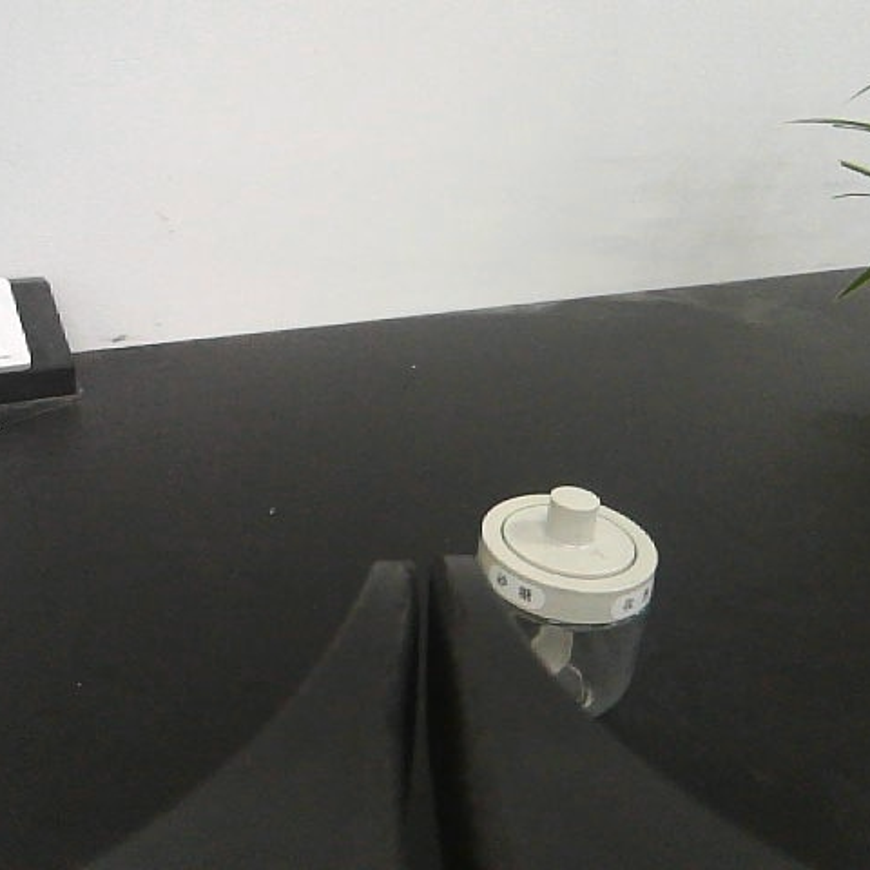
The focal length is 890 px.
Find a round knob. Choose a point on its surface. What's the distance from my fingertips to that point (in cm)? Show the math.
Where the fingertips would meet: pixel (425, 618), depth ≈ 12.0 cm
Round knob: pixel (571, 521), depth ≈ 38.6 cm
Ahead = object depth − fingertip depth = 38.6 − 12.0 = 26.6 cm
Right of the fingertips ≈ 6.4 cm
Down from the fingertips ≈ 2.4 cm
Straight-line distance = √(ahead² + right² + down²) = √(26.6² + 6.4² + 2.4²) = 27.5 cm
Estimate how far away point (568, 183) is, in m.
1.002
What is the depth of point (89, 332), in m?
0.764
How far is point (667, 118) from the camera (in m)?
1.043
